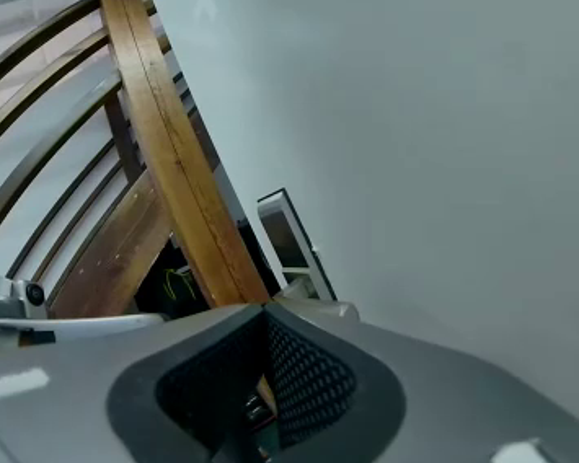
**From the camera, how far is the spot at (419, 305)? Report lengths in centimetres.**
It's roughly 20.5cm from the lens.

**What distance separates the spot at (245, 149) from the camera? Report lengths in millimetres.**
Its depth is about 301mm.

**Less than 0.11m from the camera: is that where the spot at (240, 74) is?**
no

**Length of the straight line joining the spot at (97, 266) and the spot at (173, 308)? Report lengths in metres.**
I'd say 0.560m.

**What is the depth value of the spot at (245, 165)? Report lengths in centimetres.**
The spot at (245, 165) sits about 31.8cm away.

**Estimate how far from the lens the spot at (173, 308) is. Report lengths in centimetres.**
Maybe 108.9cm.

